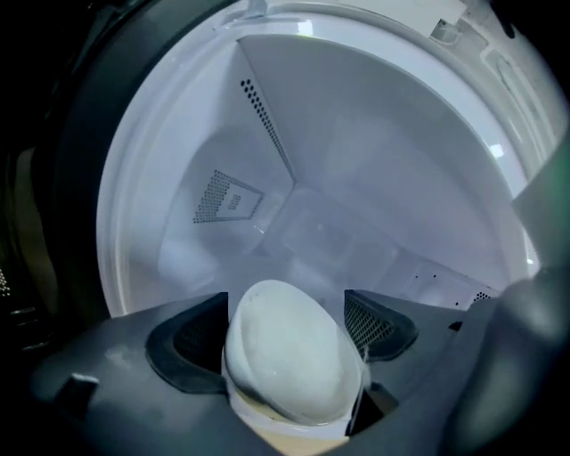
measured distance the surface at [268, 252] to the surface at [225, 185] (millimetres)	183
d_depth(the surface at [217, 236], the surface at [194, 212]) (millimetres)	47
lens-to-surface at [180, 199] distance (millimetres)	92
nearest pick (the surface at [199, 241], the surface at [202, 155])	surface at [202, 155]
